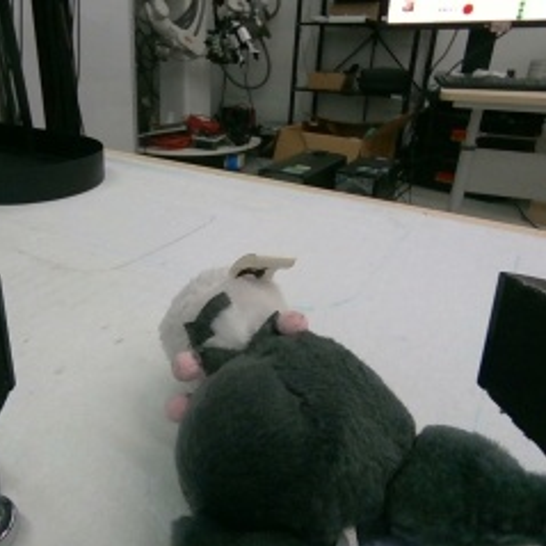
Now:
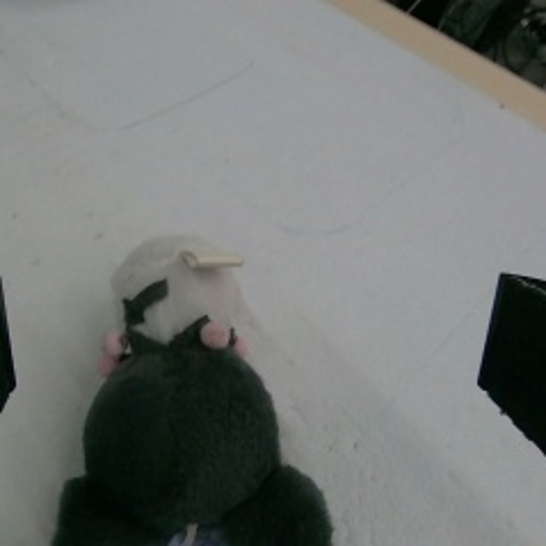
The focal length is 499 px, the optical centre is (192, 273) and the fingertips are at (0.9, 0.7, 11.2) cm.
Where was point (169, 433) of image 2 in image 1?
[291, 396]
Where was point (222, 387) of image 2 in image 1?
[325, 347]
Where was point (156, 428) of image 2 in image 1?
[275, 394]
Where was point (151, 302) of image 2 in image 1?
[218, 312]
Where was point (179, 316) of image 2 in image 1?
[251, 316]
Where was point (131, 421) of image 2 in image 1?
[244, 399]
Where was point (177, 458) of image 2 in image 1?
[311, 415]
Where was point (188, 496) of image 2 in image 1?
[341, 459]
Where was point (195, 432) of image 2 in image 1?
[321, 385]
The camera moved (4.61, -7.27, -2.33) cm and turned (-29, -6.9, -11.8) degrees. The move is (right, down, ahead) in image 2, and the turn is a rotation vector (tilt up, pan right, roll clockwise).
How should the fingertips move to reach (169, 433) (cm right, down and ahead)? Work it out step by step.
Match in image 1: (291, 396)
Lens distortion: small
Without the rotation = (291, 396) rotated by (29, 6.9, 11.8) degrees = (354, 164)
Shift in y = 164 − 433 = -269 px
Pixels from centre = 164 − 273 = -109 px
Depth = (focal length × move down − pixels from centre × move ahead) / shift = (499 × (-7.27) − (-109) × (-2.33)) / (-269) = (-3627.73 − 253.97) / (-269) = -3881.7 / (-269) = 14.4 cm
Right of the camera = (x − centre x) × depth / focal length = (169 − 192) × 14.4 / 499 = -0.7 cm
Down from the camera = (y − centre y) × depth / focal length = (433 − 273) × 14.4 / 499 = 4.6 cm
Offset = (right, down, depth) − fingertips = (-0.7, 4.6, 14.4) − (0.9, 0.7, 11.2) = (-1.6, 3.9, 3.2) cm
Between the fingers? no
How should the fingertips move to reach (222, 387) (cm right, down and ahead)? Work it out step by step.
Match in image 1: (325, 347)
Lens distortion: small
Without the rotation = (325, 347) rotated by (29, 6.9, 11.8) degrees = (408, 121)
Shift in y = 121 − 387 = -266 px
Pixels from centre = 121 − 273 = -152 px
Depth = (focal length × move down − pixels from centre × move ahead) / shift = (499 × (-7.27) − (-152) × (-2.33)) / (-266) = (-3627.73 − 354.16) / (-266) = -3981.89 / (-266) = 15.0 cm
Right of the camera = (x − centre x) × depth / focal length = (222 − 192) × 15.0 / 499 = 0.9 cm
Down from the camera = (y − centre y) × depth / focal length = (387 − 273) × 15.0 / 499 = 3.4 cm
Offset = (right, down, depth) − fingertips = (0.9, 3.4, 15.0) − (0.9, 0.7, 11.2) = (0.0, 2.7, 3.8) cm
Between the fingers? no
